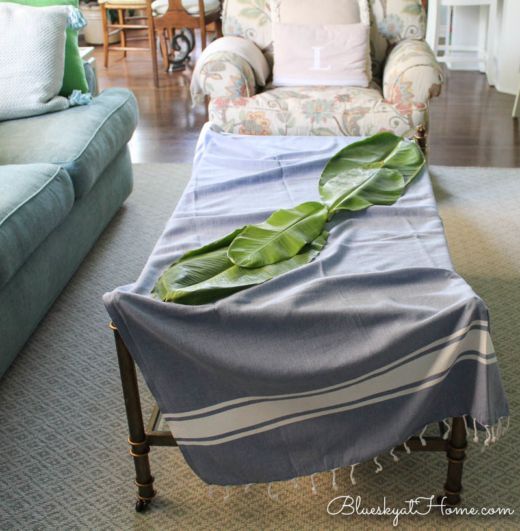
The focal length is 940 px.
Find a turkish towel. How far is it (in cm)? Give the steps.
Position in the image: (308, 324)
Opposite edges: (116, 289), (496, 370)
Size in the image = √((496 − 116)² + (370 − 289)²) = 389 px
Real size ≈ 76.2 cm
Depth = focal length × real size ÷ size in the image = 940 × 76.2 ÷ 389 = 184.1 cm
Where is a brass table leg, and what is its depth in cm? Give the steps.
Position in the image: (134, 424)
Opposite edges: (112, 322), (145, 508)
Size in the image = √((145 − 112)² + (508 − 322)²) = 189 px
Real size ≈ 38.9 cm
Depth = focal length × real size ÷ size in the image = 940 × 38.9 ÷ 189 = 193.5 cm
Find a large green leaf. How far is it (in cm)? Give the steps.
Position in the image: (222, 273)
Opposite edges: (152, 290), (324, 245)
Size in the image = √((324 − 152)² + (290 − 245)²) = 178 px
Real size ≈ 36.4 cm
Depth = focal length × real size ÷ size in the image = 940 × 36.4 ÷ 178 = 192.2 cm
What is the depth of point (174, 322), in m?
1.783
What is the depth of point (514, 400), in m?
2.271
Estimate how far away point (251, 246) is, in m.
2.013
